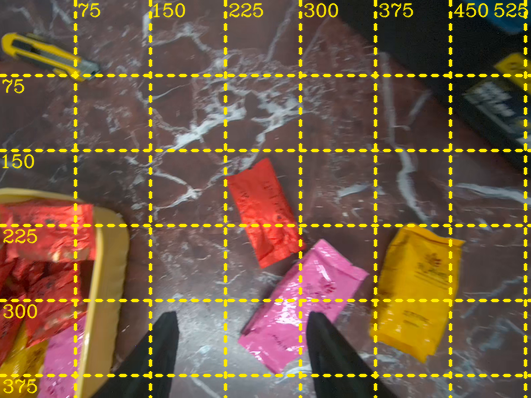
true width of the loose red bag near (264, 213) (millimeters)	54
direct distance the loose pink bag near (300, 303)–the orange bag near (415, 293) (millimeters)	105
